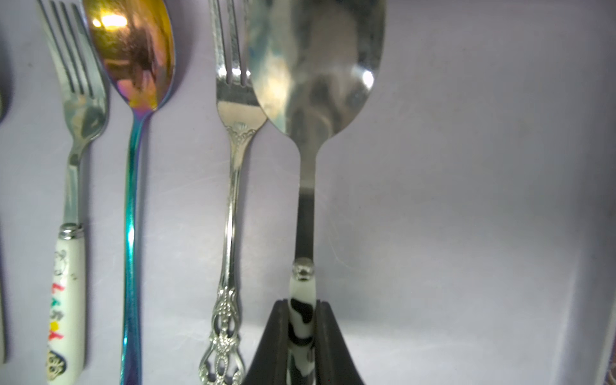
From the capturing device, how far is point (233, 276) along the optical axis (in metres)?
0.11

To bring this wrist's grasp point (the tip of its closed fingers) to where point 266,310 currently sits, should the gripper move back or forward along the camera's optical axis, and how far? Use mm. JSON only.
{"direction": "forward", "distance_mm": 21}

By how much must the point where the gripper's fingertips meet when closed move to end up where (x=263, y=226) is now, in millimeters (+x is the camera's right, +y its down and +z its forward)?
(-21, -32, 16)

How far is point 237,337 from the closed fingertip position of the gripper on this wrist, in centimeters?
5.1

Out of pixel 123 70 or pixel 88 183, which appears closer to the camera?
pixel 123 70

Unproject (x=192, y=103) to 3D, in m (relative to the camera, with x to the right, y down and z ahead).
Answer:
(-0.054, -0.039, 0.106)

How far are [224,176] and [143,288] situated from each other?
75mm

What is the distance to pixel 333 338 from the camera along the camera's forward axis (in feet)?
0.23

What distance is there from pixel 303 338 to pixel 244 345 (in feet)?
0.18

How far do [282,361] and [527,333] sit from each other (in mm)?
132

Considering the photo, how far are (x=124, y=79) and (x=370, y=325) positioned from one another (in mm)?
162

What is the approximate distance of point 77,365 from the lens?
118 millimetres

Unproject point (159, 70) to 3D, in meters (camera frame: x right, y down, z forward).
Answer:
(-0.063, -0.048, 0.094)

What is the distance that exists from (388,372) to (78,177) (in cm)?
19.0

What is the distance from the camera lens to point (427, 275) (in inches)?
4.34

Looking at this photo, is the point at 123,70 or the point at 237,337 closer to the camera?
the point at 123,70

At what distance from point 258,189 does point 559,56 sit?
0.15 metres

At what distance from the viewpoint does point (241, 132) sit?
0.346 ft

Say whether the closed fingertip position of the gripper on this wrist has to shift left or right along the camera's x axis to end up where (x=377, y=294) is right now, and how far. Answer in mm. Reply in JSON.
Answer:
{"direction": "right", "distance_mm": 38}

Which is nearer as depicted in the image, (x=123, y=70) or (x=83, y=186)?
(x=123, y=70)

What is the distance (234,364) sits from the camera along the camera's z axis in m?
0.12

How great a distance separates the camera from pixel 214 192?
0.11m

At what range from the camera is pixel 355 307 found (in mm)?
114

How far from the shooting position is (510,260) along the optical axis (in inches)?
4.22

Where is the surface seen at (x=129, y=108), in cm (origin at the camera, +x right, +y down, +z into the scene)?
(-8.7, -3.7, 10.8)
